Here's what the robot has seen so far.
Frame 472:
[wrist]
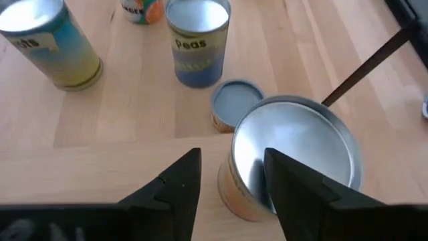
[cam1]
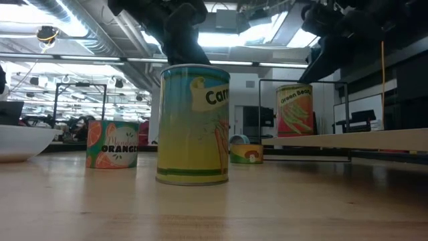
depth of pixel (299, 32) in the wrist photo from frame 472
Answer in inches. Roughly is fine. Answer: 14 in.
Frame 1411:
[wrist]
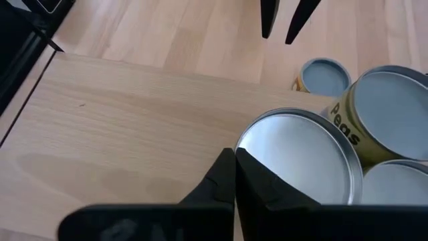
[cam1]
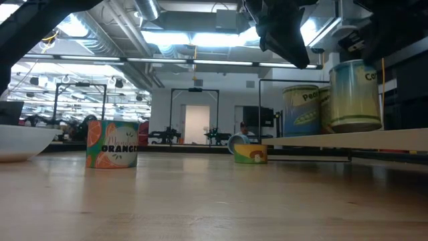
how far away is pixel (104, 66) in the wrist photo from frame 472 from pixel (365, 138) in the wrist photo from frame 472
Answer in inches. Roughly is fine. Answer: 14 in.
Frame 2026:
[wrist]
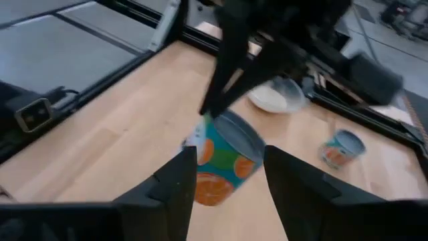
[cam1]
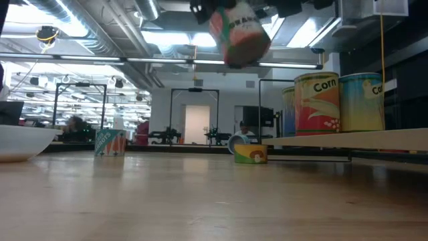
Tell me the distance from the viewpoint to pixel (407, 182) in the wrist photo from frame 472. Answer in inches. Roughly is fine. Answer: 10 in.
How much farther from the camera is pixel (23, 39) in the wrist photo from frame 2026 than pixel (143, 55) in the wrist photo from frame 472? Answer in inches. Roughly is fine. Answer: 49 in.
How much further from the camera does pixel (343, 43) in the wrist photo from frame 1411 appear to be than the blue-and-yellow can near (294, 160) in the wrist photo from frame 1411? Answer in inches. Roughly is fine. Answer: 9 in.
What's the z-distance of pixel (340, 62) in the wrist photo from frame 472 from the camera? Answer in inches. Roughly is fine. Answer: 13 in.
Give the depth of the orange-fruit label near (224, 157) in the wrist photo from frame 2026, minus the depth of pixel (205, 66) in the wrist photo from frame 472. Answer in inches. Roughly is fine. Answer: -4 in.
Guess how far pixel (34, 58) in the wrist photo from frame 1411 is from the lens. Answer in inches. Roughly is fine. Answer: 13 in.
